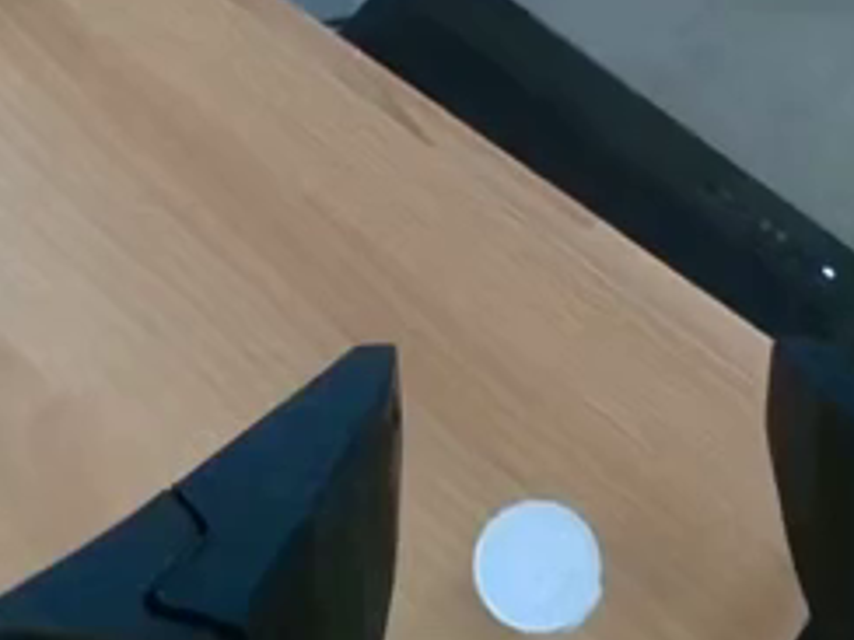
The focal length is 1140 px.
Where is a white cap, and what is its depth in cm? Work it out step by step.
Location: (537, 564)
Opposite edges: (537, 501), (537, 631)
Span in the image = 631 − 501 = 130 px
Physical span ≈ 2.6 cm
Depth = focal length × physical span / span in the image = 1140 × 2.6 / 130 = 22.8 cm
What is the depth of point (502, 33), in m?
0.88
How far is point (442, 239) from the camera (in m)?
0.32
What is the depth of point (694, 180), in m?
0.84
